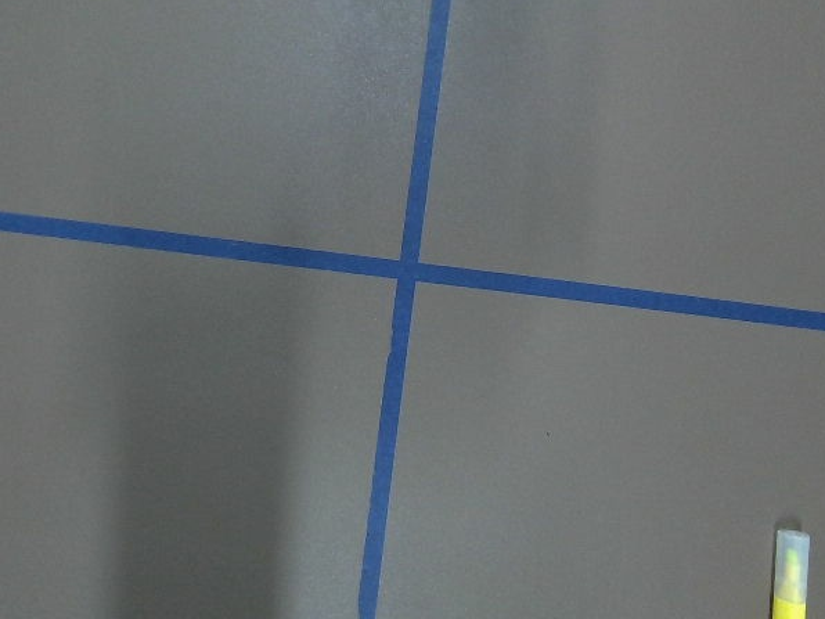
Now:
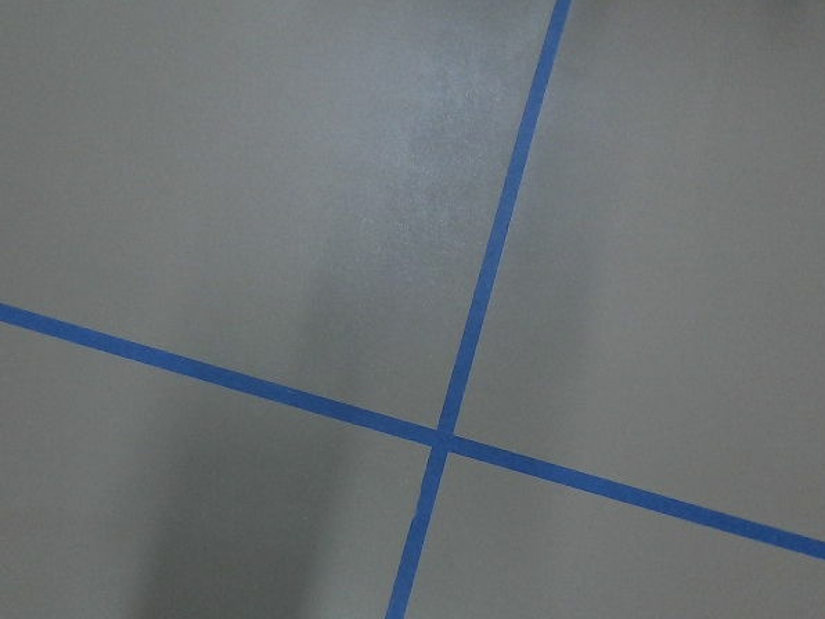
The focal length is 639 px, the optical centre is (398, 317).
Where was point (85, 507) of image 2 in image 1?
[44, 397]
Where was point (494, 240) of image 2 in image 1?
[435, 36]
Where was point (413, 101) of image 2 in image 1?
out of view
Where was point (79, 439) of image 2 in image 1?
[21, 330]
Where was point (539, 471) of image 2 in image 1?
[515, 286]
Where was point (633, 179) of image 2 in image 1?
out of view
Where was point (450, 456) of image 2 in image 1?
[419, 285]
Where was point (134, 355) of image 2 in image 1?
[58, 232]
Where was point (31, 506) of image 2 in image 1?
out of view
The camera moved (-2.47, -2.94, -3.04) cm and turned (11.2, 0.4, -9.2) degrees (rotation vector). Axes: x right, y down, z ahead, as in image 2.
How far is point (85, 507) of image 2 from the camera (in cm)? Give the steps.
In image 1: (44, 397)
Lens distortion: small
With the camera's turn undone = (44, 397) rotated by (-11.2, -0.4, 9.2) degrees = (6, 467)
Shift in x = 6 - 85 = -79 px
Pixels from centre = 6 - 398 = -392 px
Depth = (focal length × move right - pixels from centre × move ahead) / shift = (639 × (-2.47) - (-392) × (-3.04)) / (-79) = (-1578.33 - 1191.68) / (-79) = -2770.01 / (-79) = 35.1 cm
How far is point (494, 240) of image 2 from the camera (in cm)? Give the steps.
In image 1: (435, 36)
Lens distortion: small
With the camera's turn undone = (435, 36) rotated by (-11.2, -0.4, 9.2) degrees = (460, 183)
Shift in y = 183 - 240 = -57 px
Pixels from centre = 183 - 317 = -134 px
Depth = (focal length × move down - pixels from centre × move ahead) / shift = (639 × (-2.94) - (-134) × (-3.04)) / (-57) = (-1878.66 - 407.36) / (-57) = -2286.02 / (-57) = 40.1 cm
